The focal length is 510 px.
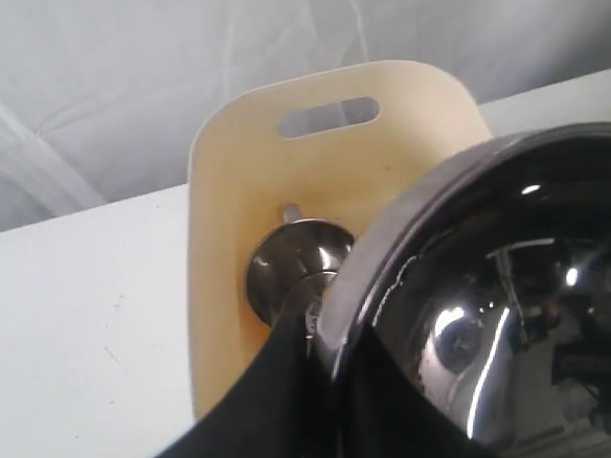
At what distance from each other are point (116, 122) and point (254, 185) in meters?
0.187

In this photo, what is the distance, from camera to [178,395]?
395mm

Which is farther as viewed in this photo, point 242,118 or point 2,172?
point 2,172

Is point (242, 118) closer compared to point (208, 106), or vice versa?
point (242, 118)

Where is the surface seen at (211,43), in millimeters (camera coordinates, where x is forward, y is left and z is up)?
(440, 80, 159)

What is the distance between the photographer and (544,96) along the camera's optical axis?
1.566 ft

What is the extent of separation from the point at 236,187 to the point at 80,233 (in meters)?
0.204

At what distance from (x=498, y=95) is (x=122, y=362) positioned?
0.446 metres

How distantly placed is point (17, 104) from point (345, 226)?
0.311 m

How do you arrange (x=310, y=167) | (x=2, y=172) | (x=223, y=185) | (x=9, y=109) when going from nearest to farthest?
(x=223, y=185)
(x=310, y=167)
(x=9, y=109)
(x=2, y=172)

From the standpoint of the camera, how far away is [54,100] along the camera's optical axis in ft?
1.529

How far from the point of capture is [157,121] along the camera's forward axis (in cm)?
50.2

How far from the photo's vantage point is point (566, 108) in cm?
46.5

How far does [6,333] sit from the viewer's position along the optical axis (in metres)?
0.451

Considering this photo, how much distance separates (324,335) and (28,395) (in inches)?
15.87

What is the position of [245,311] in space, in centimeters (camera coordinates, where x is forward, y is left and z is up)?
(33.4, 3.9, -5.3)

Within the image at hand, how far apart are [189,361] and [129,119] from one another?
316 mm

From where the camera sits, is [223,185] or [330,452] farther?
[223,185]

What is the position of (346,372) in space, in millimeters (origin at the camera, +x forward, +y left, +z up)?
(89, -7, -24)

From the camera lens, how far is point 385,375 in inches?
3.49

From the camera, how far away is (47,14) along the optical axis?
40.0 centimetres

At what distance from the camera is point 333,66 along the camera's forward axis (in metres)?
0.478

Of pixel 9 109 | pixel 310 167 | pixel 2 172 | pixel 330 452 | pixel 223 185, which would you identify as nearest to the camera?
pixel 330 452
